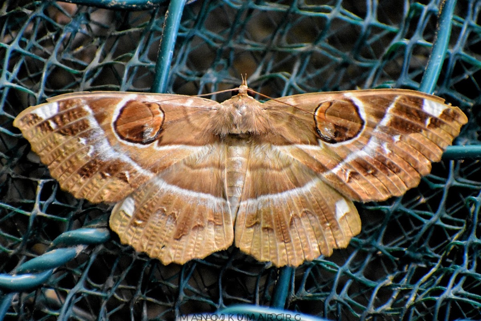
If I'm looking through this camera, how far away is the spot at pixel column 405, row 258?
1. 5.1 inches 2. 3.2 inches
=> 1
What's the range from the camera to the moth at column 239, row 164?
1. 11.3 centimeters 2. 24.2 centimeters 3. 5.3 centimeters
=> 1
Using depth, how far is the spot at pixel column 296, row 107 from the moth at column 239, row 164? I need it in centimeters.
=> 1.5 centimeters.
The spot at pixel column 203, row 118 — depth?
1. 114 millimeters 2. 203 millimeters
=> 1
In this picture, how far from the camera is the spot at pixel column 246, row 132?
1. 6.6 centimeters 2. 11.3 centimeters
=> 2
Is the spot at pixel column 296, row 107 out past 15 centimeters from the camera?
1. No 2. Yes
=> 1
